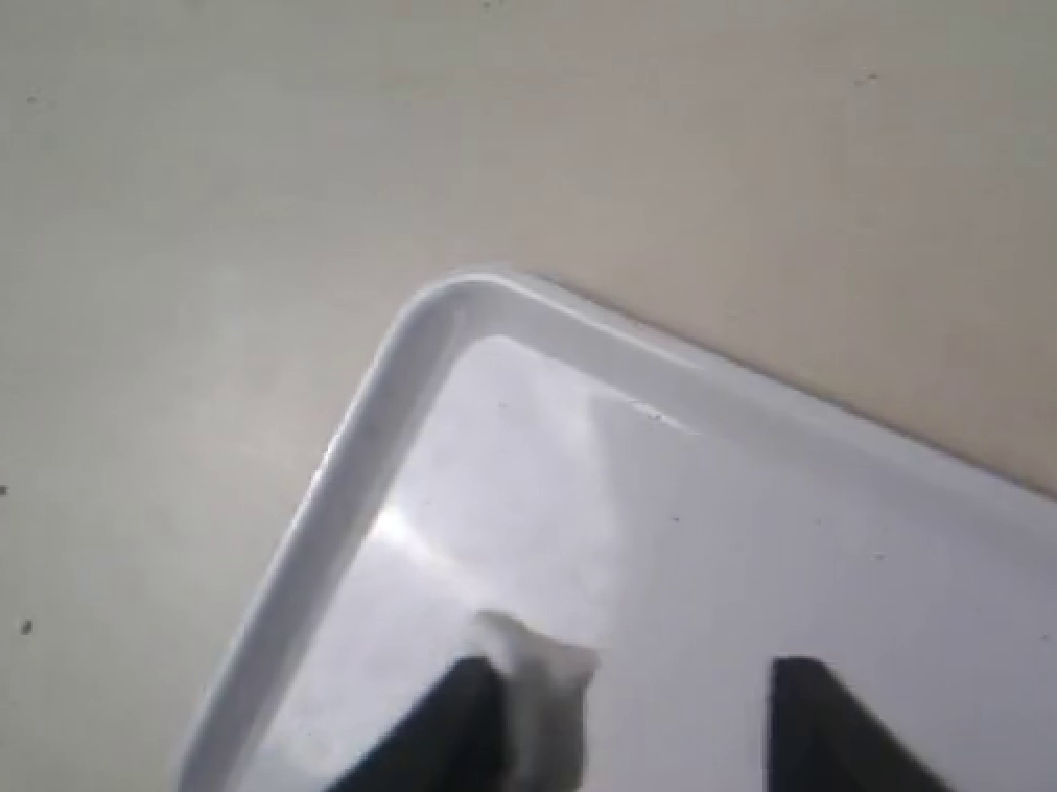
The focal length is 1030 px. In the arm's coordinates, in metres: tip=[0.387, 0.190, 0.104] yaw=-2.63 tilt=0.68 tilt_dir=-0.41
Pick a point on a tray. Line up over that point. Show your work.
Tray: pixel (918, 630)
Spot straight below the gripper: (866, 689)
Error right in the image ≈ 0.011 m
Error up in the image ≈ 0.013 m
Image right, in the arm's axes = (cos(yaw), sin(yaw)) = (cos(-2.63), sin(-2.63)) = (-0.872, -0.490)
Image up, in the arm's axes = (-sin(yaw), cos(yaw)) = (0.490, -0.872)
Move = error right × image right + error up × image up = 0.011 × (-0.872, -0.490) + 0.013 × (0.490, -0.872) = (-0.003, -0.017) m
Target = tip + move = (0.387, 0.190) + (-0.003, -0.017) = (0.384, 0.173) m
Distance to move = √((-0.003)² + (-0.017)²) = 0.017 m
Already lined up (within 0.02 m)? 0.017 < 0.02, so yes
